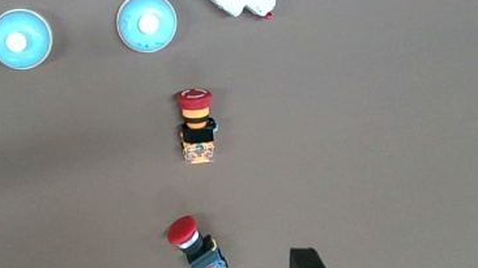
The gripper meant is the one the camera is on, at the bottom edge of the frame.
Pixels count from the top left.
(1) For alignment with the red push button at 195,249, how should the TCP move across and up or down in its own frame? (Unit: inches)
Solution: 1.5 inches to the right, 7.3 inches down
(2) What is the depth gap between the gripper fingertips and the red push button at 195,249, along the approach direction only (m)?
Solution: 0.391 metres
